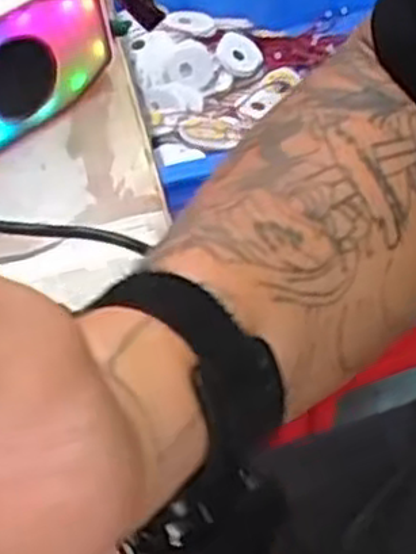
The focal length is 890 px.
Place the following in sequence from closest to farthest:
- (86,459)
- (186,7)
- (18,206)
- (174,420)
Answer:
(86,459) < (174,420) < (18,206) < (186,7)

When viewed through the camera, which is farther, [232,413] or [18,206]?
[18,206]

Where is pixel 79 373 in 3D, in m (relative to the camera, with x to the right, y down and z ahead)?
(-0.024, 0.018, 0.167)

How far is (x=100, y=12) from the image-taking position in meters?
0.571

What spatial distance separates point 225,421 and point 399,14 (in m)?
0.183

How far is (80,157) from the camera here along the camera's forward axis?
546mm

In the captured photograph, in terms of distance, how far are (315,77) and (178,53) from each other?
2.020 ft

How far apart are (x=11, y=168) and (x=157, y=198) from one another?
9.6 cm

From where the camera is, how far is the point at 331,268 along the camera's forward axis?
28.3 centimetres

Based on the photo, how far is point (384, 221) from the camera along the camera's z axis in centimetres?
30.4

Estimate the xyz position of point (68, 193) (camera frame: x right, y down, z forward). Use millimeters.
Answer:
(-81, -48, 532)

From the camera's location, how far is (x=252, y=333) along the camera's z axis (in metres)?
0.257

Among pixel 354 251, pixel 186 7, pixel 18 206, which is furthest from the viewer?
pixel 186 7

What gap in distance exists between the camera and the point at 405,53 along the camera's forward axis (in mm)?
329

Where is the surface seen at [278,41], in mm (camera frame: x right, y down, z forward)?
(79, -260, 1001)

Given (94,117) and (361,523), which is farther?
(94,117)

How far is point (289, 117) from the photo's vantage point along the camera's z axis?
327mm

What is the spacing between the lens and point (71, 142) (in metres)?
0.564

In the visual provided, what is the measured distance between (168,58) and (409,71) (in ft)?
2.063

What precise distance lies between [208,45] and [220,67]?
0.028 m

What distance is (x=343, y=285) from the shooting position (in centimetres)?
28.6

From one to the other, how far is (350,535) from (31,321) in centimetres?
32.7

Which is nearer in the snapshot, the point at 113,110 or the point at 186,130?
the point at 113,110
